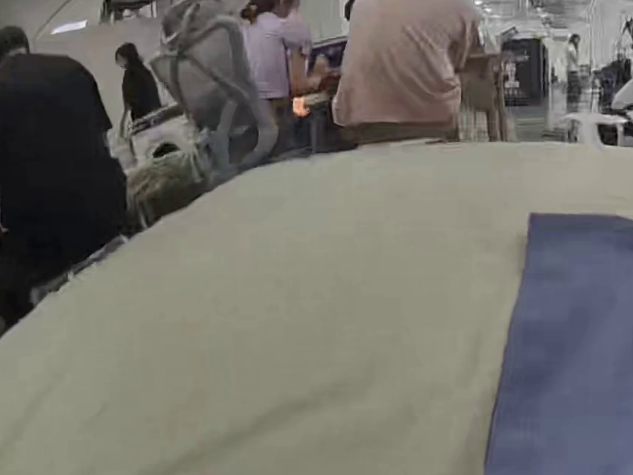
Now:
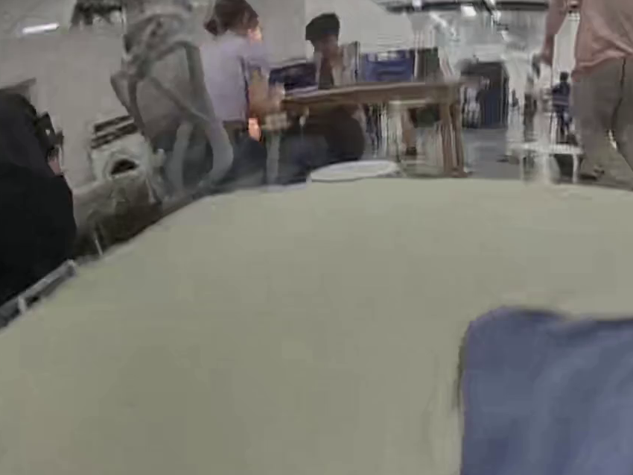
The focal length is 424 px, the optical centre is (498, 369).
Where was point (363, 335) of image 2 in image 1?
[420, 264]
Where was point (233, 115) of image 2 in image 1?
[276, 93]
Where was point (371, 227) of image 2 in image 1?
[422, 181]
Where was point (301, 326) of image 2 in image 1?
[359, 260]
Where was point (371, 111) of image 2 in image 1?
hidden
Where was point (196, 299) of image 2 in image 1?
[253, 246]
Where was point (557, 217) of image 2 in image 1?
[603, 171]
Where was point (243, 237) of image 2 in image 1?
[295, 196]
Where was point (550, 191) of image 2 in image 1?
[596, 149]
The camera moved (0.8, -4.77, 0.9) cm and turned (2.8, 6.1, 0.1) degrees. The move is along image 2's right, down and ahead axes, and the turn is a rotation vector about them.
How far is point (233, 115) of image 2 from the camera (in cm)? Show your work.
Match in image 1: (276, 93)
Lens distortion: too large to triangulate
Depth by eye ≈ 121.9 cm
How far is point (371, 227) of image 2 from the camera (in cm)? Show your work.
Match in image 1: (422, 181)
Lens distortion: too large to triangulate
Depth by eye ≈ 62.7 cm
